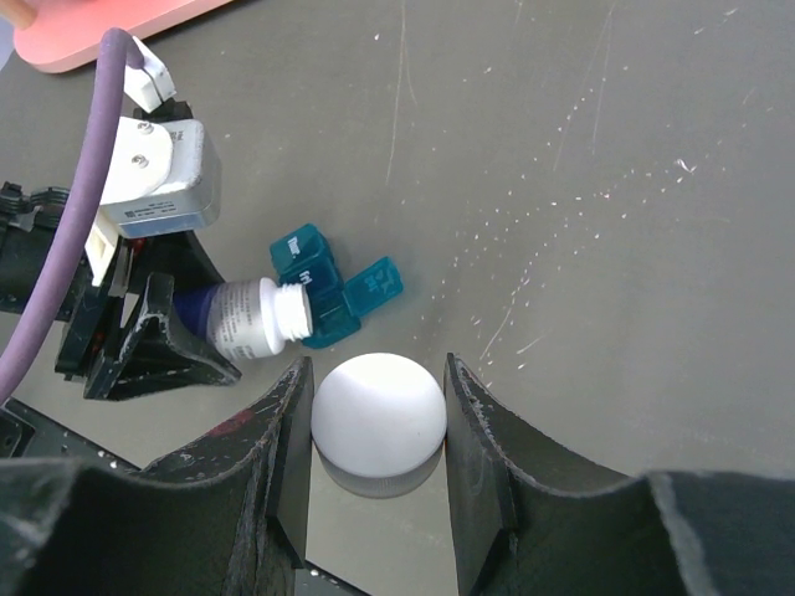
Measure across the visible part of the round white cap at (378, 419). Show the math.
True size: about 4.0 cm
Endpoints: (378, 354), (378, 497)
Size in pixels = 497 - 354 = 143 px
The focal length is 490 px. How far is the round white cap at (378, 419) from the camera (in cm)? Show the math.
Distance = focal length * true size / size in pixels = 490 * 4.0 / 143 = 13.7 cm
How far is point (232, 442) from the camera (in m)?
0.083
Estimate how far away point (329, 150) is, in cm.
40.3
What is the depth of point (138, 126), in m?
0.189
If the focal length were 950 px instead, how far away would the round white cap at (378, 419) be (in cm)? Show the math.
Distance = focal length * true size / size in pixels = 950 * 4.0 / 143 = 26.6 cm
